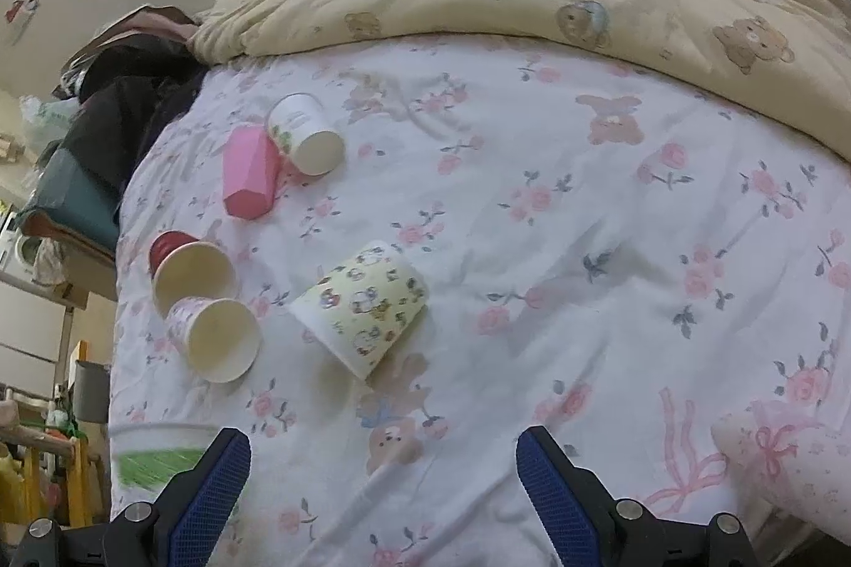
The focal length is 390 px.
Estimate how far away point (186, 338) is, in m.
0.268
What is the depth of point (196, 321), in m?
0.271
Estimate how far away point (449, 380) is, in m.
0.228
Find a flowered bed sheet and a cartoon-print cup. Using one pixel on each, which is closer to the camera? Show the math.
Flowered bed sheet: at (640, 258), depth: about 18.8 cm
Cartoon-print cup: at (358, 309), depth: about 21.6 cm
Depths: 18.8 < 21.6
Closer to the camera: flowered bed sheet
